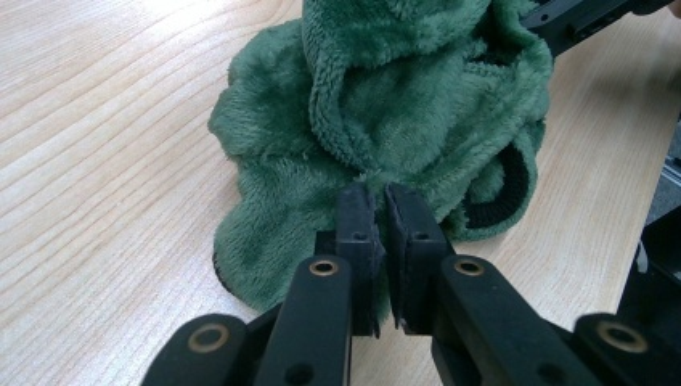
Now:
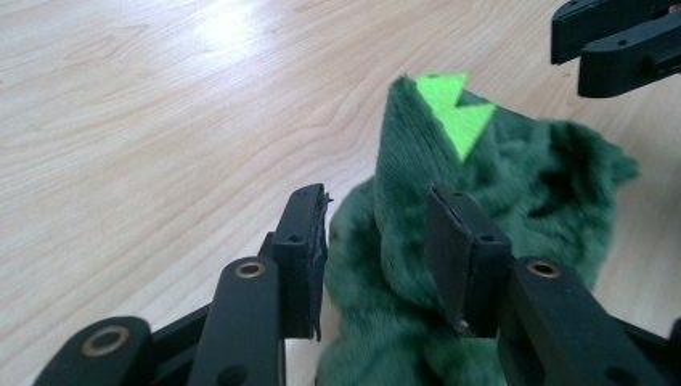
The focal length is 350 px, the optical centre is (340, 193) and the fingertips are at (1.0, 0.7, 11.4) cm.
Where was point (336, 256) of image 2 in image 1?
[232, 96]
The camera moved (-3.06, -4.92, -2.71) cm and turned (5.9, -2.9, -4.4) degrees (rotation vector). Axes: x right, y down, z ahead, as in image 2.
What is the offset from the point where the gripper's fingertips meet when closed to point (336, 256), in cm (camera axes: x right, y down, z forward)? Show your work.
In image 1: (232, 96)
Lens distortion: small
With the camera's turn undone = (232, 96) rotated by (-5.9, 2.9, 4.4) degrees = (259, 128)
Shift in y = 128 − 256 = -128 px
Pixels from centre = 128 − 193 = -65 px
Depth = (focal length × move down − pixels from centre × move ahead) ÷ shift = (350 × (-4.92) − (-65) × (-2.71)) ÷ (-128) = (-1722 − 176.15) ÷ (-128) = -1898.15 ÷ (-128) = 14.8 cm
Right of the camera = (x − centre x) × depth ÷ focal length = (336 − 340) × 14.8 ÷ 350 = -0.2 cm
Down from the camera = (y − centre y) × depth ÷ focal length = (256 − 193) × 14.8 ÷ 350 = 2.7 cm
Offset = (right, down, depth) − fingertips = (-0.2, 2.7, 14.8) − (1.0, 0.7, 11.4) = (-1.2, 2.0, 3.4) cm
Is that point where the fingertips would close? no
